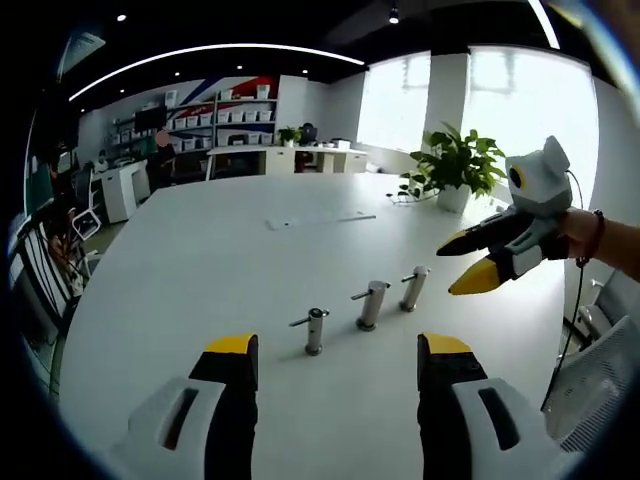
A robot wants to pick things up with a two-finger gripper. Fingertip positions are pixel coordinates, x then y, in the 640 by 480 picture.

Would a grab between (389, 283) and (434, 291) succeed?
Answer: Yes

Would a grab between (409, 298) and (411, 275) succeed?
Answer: Yes

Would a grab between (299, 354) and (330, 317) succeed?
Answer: Yes

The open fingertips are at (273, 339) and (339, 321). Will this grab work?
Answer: Yes

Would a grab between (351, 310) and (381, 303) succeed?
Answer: No

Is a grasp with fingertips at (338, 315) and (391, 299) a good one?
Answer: Yes

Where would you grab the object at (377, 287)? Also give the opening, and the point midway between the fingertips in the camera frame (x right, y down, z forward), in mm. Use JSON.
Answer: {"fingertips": [[358, 291], [384, 320]], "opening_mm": 53, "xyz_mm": [44, 72, 238]}

